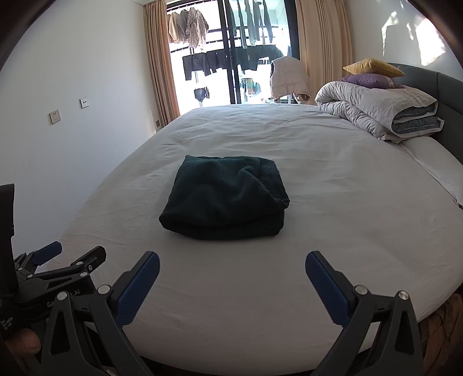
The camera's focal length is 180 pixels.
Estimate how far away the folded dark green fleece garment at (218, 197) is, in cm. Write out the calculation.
True size ≈ 26.0 cm
Edges: (168, 197), (289, 199)
Size in the image = √((289 - 168)² + (199 - 197)²) = 121 px
Distance from the camera = focal length · true size / size in the image = 180 · 26.0 / 121 = 38.7 cm
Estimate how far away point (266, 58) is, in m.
2.48
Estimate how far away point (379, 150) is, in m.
0.58
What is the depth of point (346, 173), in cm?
45.0
